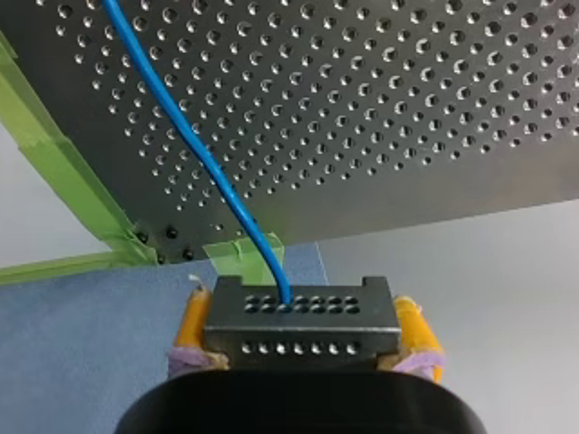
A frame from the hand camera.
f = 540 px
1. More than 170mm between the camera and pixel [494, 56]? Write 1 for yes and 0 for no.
1
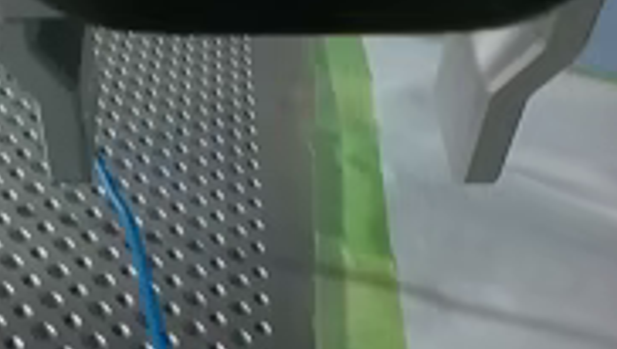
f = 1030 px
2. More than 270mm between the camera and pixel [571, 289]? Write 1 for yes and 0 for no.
1
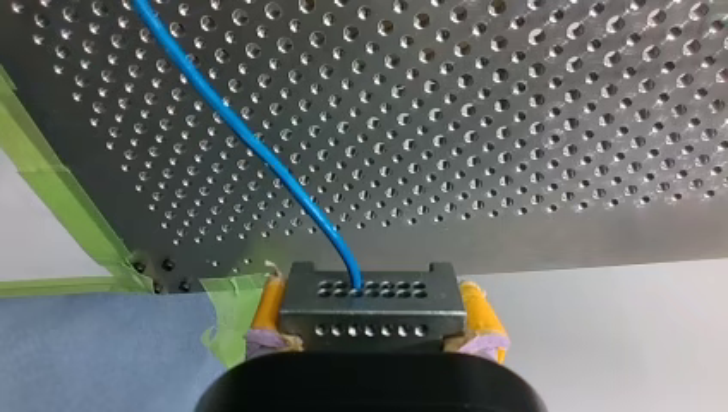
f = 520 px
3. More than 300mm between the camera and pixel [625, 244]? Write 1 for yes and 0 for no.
1
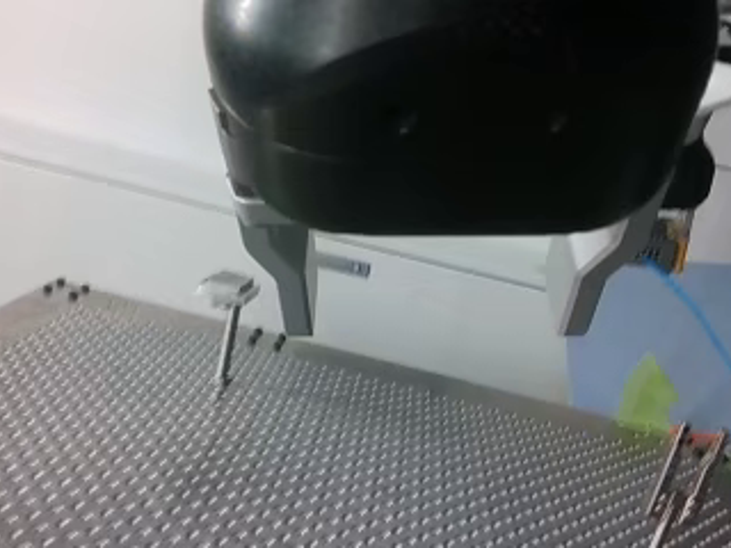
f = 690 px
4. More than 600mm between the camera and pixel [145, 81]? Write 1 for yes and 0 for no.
1
